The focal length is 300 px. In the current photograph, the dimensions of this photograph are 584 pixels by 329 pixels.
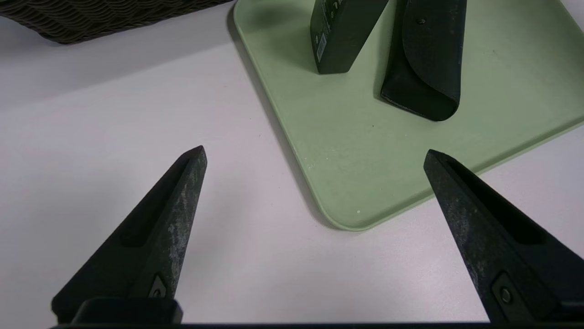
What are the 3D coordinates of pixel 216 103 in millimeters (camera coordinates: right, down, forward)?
(-73, -61, 285)

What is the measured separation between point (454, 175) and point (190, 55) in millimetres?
276

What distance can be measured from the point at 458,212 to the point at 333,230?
173mm

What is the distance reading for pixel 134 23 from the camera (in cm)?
28.6

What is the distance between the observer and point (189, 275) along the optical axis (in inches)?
9.62

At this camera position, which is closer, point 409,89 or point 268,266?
point 268,266

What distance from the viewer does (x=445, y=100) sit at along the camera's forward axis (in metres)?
0.274

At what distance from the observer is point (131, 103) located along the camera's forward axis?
0.906ft

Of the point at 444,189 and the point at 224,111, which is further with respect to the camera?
the point at 224,111

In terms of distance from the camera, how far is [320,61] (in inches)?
11.34

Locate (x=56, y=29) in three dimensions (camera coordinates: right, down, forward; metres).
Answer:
(-0.203, -0.119, 0.251)

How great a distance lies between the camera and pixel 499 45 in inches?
13.38

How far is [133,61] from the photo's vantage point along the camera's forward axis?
0.942ft

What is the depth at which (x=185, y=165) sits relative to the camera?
0.352ft

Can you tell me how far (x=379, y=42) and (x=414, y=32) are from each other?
40mm

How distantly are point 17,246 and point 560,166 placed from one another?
51.9 centimetres

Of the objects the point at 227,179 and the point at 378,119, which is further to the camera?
the point at 378,119

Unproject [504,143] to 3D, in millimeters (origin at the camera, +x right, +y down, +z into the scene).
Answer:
(225, -24, 307)

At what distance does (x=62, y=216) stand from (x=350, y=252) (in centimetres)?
24.9

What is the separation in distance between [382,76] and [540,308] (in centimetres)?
28.0

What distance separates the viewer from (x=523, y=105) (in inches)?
12.68
